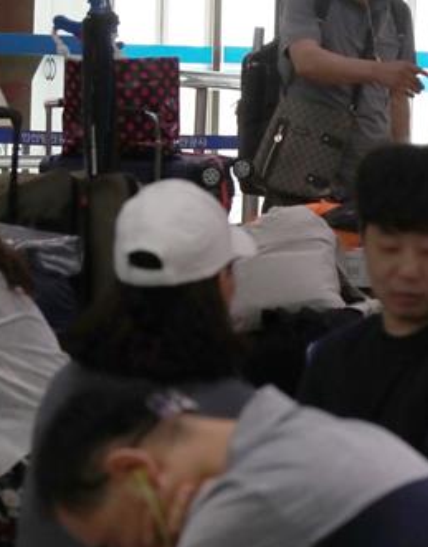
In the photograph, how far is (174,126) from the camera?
40.7 ft

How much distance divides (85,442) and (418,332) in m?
1.89

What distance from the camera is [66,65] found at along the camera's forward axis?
12.7 metres

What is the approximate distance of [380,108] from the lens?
9720mm

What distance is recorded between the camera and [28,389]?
7262mm

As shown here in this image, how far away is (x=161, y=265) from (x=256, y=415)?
158 centimetres

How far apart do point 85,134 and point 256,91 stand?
5.95ft

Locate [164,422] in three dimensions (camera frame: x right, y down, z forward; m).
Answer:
(-0.05, 0.15, 3.57)

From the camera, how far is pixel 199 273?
17.1 ft

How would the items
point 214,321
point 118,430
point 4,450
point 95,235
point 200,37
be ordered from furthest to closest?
1. point 200,37
2. point 95,235
3. point 4,450
4. point 214,321
5. point 118,430

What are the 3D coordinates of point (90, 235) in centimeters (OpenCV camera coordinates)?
(-33, -10, 925)

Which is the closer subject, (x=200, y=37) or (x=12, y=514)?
(x=12, y=514)

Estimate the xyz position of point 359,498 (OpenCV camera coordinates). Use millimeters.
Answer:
(147, 227, 3522)

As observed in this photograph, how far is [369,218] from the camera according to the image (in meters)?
5.57

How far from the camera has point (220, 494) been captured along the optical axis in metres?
3.50

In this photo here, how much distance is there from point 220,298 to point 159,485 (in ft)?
5.63

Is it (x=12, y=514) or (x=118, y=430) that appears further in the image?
(x=12, y=514)

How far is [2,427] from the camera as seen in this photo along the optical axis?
732 cm

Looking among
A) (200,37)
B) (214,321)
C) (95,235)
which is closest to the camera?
(214,321)

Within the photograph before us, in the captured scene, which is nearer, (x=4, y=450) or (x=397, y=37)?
(x=4, y=450)

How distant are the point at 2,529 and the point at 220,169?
16.6ft

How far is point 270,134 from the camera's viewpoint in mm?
9646

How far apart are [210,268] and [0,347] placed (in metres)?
2.02
